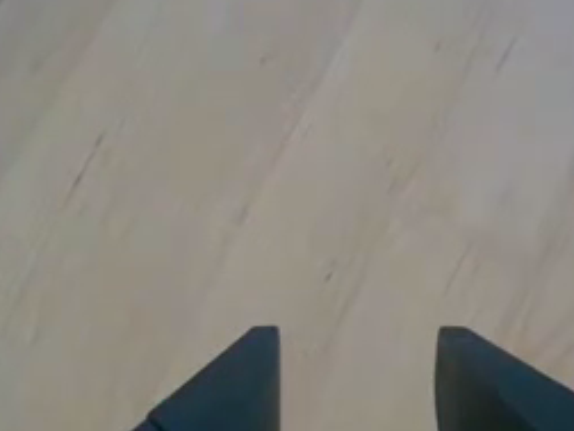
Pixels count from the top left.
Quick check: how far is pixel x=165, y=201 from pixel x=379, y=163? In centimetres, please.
I get 7.9 centimeters.
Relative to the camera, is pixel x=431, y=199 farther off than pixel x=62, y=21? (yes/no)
no
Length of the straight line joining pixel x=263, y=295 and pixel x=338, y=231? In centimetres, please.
Just about 3.4 centimeters.
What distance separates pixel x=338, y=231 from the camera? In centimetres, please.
It's 25.8 centimeters away.
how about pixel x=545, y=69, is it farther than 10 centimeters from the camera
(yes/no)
yes
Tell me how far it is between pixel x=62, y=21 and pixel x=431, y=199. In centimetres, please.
roughly 16.6 centimeters
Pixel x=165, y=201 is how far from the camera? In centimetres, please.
Pixel x=165, y=201 sits about 27.0 centimeters away.
